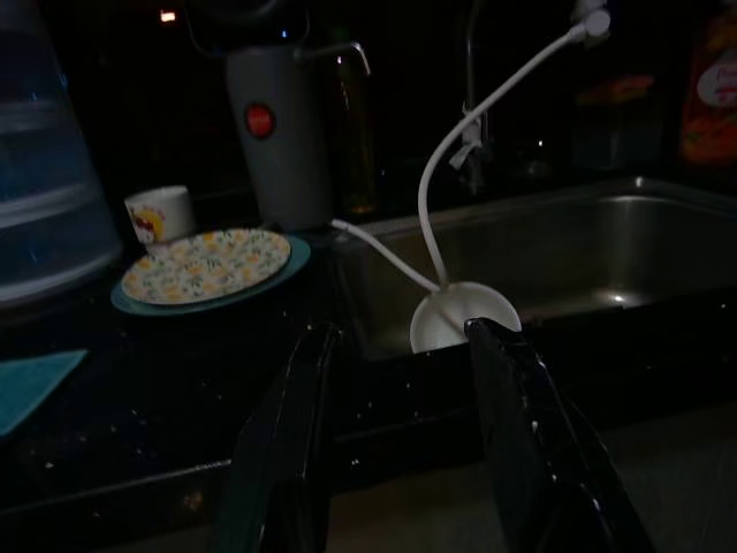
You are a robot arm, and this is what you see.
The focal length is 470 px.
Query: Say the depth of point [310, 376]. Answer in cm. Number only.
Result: 8.4
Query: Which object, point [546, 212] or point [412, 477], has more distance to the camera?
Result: point [546, 212]
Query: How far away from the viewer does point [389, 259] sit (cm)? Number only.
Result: 66.6
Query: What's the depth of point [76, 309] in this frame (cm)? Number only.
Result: 49.7
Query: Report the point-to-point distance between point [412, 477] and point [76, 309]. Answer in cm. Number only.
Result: 41.8
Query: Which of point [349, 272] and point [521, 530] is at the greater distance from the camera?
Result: point [349, 272]
